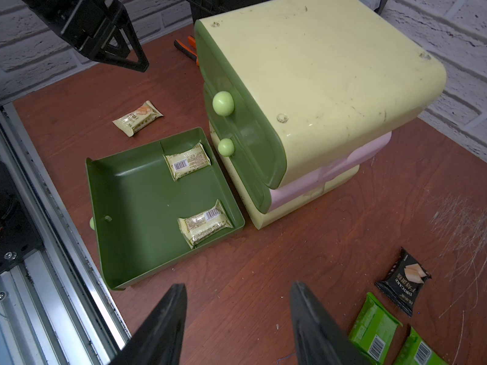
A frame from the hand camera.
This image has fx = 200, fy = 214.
The planar move that aligns the end effector with the round knob seen at (223, 105) is 1.9 centimeters left and 5.8 centimeters up.
For the fingertips to be even with the black packet seen at (402, 290), the arm must advance 14.7 centimeters.
The remaining forward travel before the fingers are even with the round knob seen at (223, 105) is 15.7 centimeters.
